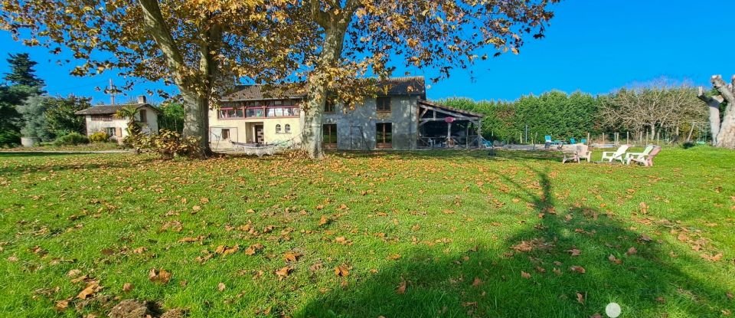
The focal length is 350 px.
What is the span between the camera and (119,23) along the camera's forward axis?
1174 cm

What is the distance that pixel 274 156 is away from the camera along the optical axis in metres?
14.2

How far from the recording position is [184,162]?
11016mm

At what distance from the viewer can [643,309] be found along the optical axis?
8.50 ft

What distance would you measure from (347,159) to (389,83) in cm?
1678

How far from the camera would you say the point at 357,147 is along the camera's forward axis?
97.1 feet

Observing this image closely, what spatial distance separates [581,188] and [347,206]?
5202 mm

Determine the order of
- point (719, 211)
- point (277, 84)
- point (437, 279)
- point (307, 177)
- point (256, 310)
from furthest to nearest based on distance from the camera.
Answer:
1. point (277, 84)
2. point (307, 177)
3. point (719, 211)
4. point (437, 279)
5. point (256, 310)

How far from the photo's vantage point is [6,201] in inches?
200

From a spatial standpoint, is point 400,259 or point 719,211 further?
point 719,211

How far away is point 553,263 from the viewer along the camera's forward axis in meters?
3.36

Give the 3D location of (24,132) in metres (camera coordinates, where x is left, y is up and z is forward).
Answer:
(33.02, 2.58, 33.44)

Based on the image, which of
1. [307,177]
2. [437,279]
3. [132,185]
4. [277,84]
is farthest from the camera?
[277,84]

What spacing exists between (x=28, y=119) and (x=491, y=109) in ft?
151

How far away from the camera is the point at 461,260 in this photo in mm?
3346

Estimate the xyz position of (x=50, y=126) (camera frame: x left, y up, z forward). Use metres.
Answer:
(31.70, 3.22, 34.81)

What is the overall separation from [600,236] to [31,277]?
5.72 metres

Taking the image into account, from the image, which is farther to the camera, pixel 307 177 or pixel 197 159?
pixel 197 159

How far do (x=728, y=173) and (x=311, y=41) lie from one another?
13.6m

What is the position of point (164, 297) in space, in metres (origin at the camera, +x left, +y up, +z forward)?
(1.52, -1.04, 2.62)

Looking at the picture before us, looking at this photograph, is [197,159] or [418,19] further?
[197,159]

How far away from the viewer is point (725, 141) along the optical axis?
1939 centimetres

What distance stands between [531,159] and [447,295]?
14.2m
